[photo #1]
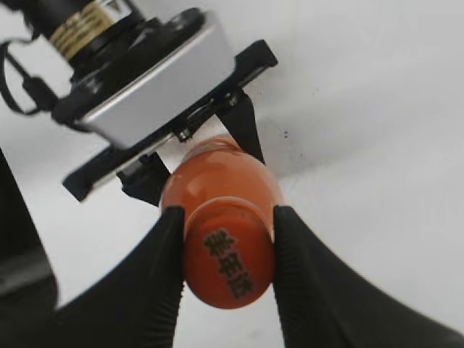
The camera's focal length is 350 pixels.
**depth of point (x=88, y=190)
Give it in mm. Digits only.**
232

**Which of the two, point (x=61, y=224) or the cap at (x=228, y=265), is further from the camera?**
point (x=61, y=224)

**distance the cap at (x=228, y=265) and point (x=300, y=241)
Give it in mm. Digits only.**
27

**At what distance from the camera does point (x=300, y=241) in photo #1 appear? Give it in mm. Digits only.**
93

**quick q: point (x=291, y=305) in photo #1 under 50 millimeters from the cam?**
Nope

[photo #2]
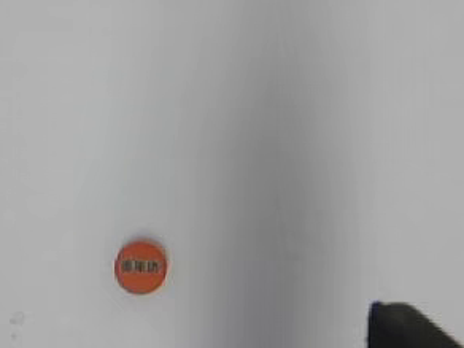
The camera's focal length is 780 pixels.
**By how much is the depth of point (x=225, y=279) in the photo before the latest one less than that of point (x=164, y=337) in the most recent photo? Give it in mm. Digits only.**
316

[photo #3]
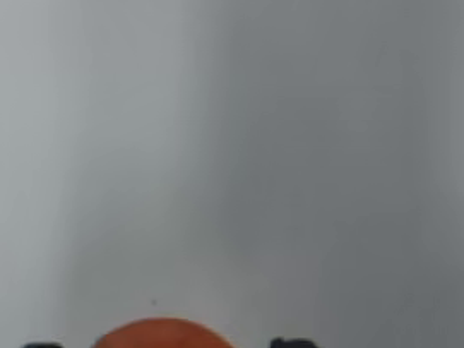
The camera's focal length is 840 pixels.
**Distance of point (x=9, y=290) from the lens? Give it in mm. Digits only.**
149

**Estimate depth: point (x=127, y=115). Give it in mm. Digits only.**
151

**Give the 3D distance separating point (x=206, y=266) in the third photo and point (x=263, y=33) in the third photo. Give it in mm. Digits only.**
43

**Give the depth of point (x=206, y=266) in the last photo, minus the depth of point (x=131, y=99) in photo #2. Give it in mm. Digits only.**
-297

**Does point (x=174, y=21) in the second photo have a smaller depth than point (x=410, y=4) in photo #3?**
Nope

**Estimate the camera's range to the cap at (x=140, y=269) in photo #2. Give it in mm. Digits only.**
429

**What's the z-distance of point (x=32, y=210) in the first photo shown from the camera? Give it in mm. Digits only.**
338

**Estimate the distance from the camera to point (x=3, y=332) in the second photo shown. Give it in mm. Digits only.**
418

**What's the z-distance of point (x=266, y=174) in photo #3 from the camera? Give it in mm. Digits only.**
150

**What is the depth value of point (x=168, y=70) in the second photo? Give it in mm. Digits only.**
450

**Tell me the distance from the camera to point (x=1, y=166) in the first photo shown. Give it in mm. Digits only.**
340

